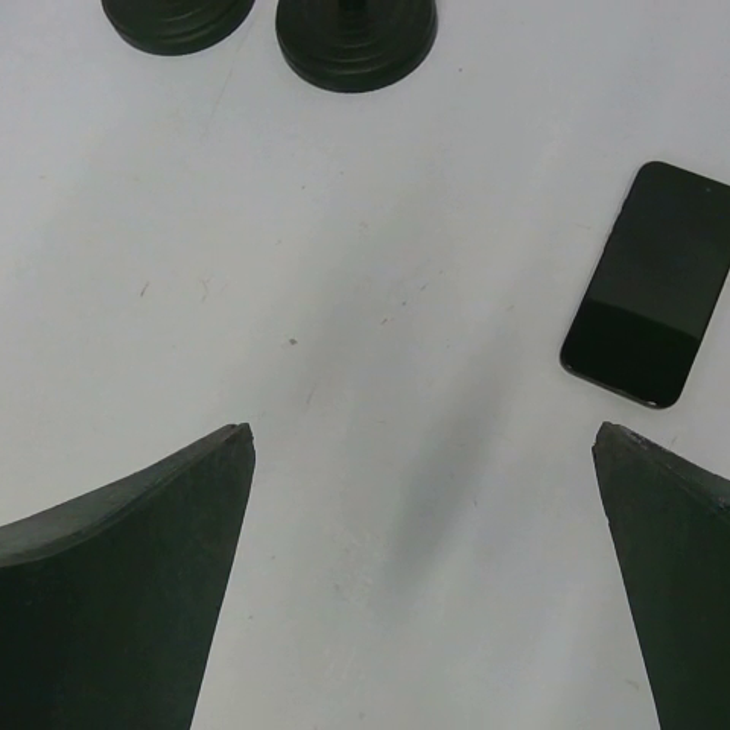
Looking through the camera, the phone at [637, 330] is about 34 cm away.
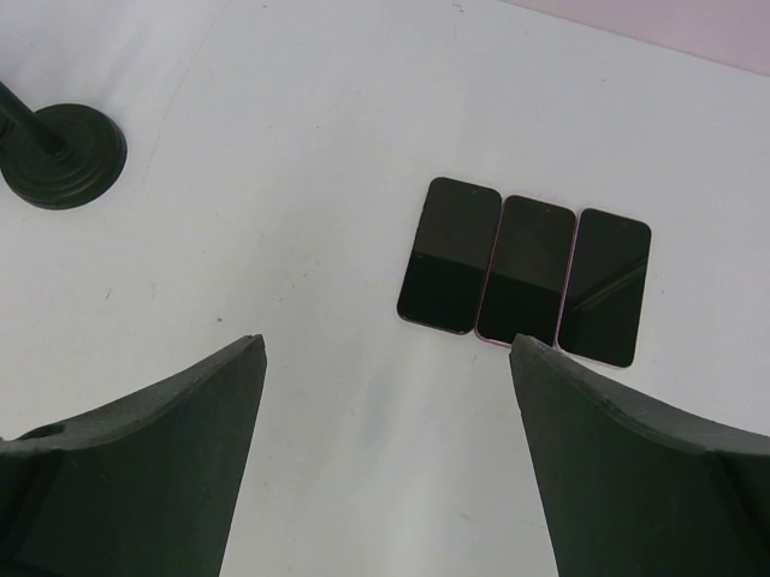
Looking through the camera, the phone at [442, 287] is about 42 cm away.
